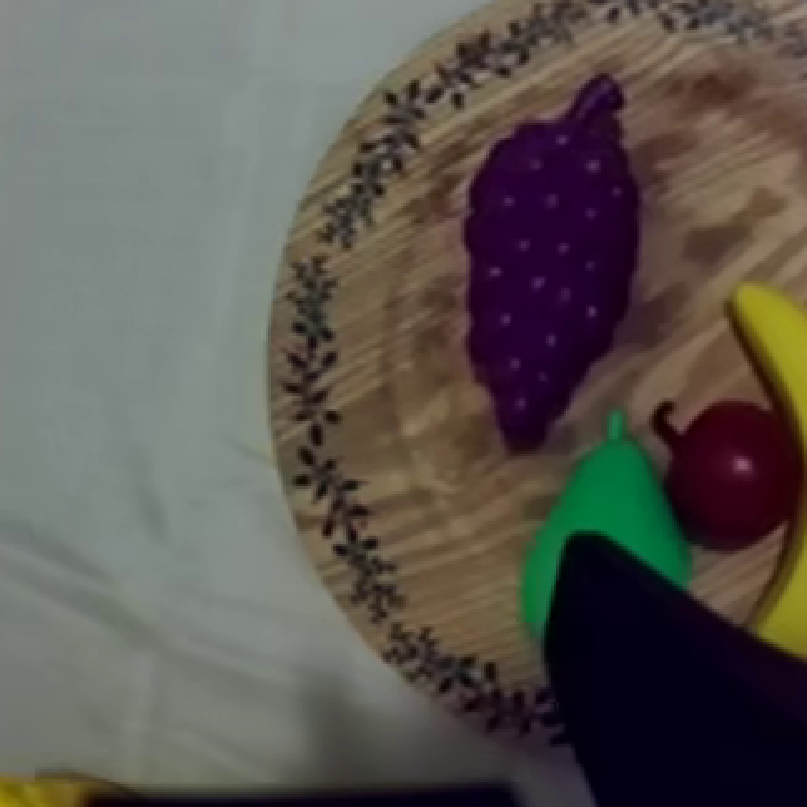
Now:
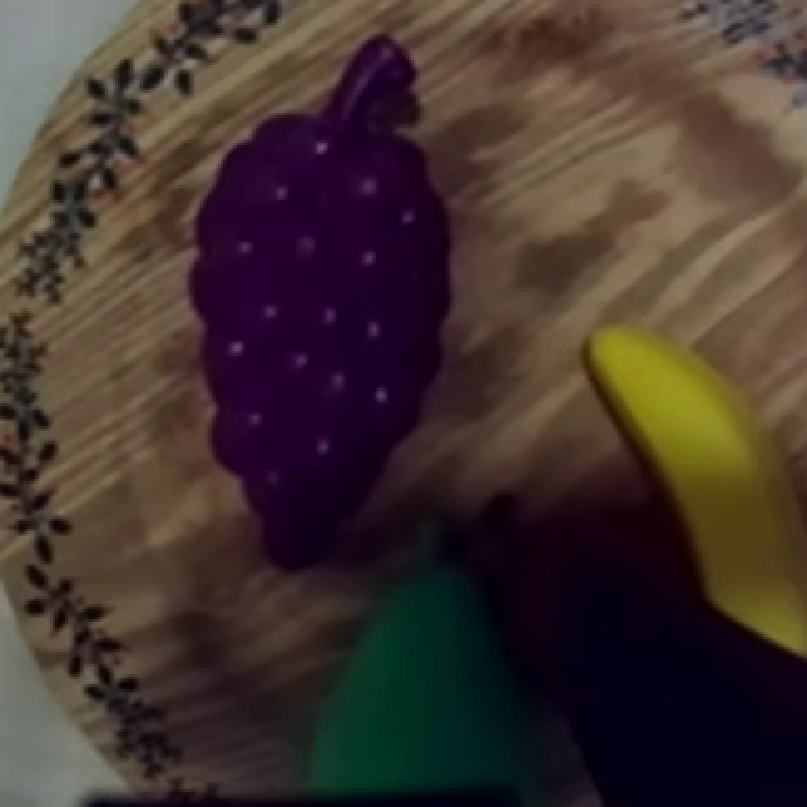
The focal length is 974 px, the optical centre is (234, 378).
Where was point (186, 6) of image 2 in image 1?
[461, 46]
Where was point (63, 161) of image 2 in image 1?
[363, 148]
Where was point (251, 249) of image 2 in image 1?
[513, 203]
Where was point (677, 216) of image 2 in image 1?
[795, 214]
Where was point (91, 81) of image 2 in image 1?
[388, 93]
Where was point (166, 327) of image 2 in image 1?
[431, 273]
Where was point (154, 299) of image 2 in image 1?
[422, 252]
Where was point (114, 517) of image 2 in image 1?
[375, 411]
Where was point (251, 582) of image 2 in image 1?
[476, 465]
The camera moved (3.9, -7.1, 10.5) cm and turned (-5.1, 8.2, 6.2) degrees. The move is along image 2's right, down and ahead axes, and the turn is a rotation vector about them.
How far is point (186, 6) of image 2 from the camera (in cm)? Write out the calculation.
Same point in image 1: (461, 46)
Lens distortion: too large to triangulate
Depth ≈ 28.8 cm
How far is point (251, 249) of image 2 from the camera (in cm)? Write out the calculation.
Same point in image 1: (513, 203)
Lens distortion: too large to triangulate
Depth ≈ 23.9 cm
